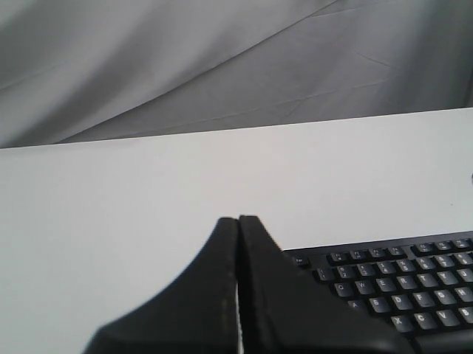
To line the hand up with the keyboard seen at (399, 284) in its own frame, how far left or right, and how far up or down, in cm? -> 14.1 cm right, 14.1 cm down
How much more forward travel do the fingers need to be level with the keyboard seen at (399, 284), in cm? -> 16.1 cm
